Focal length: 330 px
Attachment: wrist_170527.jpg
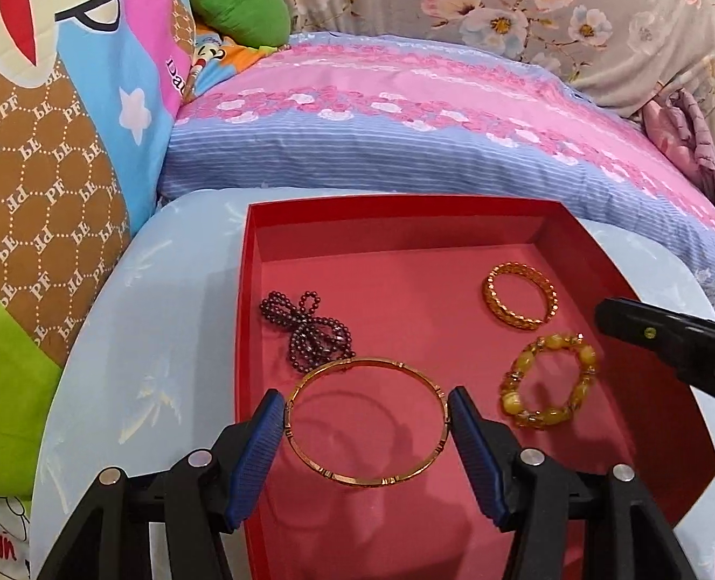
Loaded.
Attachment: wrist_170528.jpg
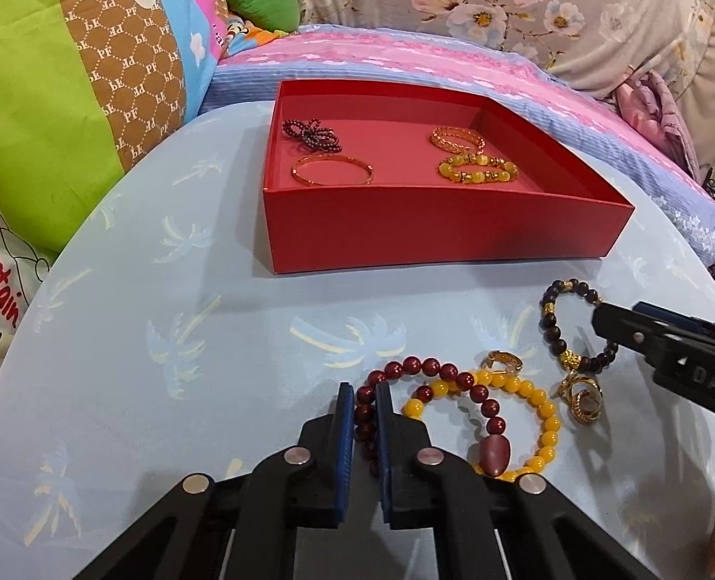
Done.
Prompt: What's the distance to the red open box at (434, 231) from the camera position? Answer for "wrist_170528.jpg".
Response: Around 16.1 cm.

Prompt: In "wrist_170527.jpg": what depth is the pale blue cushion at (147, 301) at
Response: Around 19.8 cm.

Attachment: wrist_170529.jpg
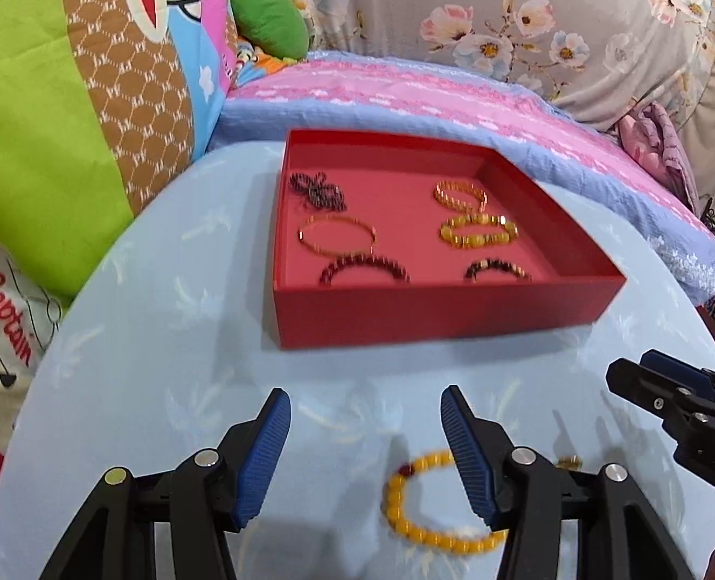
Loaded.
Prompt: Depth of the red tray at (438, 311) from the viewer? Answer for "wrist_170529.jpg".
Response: Around 17.1 cm.

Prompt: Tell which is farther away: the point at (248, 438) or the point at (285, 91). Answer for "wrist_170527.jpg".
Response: The point at (285, 91).

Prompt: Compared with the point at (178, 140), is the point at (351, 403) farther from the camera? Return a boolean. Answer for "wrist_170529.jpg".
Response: False

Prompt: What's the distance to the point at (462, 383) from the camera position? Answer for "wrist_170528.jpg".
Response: Around 12.7 cm.

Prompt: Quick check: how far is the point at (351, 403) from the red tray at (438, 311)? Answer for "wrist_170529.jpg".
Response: Around 6.6 cm.

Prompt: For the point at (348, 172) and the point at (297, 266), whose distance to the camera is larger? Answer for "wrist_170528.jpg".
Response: The point at (348, 172).

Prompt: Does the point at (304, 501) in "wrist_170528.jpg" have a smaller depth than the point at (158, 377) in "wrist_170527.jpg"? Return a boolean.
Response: True

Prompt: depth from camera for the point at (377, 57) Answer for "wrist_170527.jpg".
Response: Around 60.4 cm.

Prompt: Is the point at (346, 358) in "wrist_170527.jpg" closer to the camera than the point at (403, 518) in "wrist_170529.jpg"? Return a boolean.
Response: False

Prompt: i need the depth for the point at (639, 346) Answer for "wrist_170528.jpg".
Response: Around 11.2 cm.

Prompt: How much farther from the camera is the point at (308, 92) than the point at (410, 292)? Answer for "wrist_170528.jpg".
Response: Around 13.2 cm.

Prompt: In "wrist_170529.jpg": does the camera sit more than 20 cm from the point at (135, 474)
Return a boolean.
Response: False

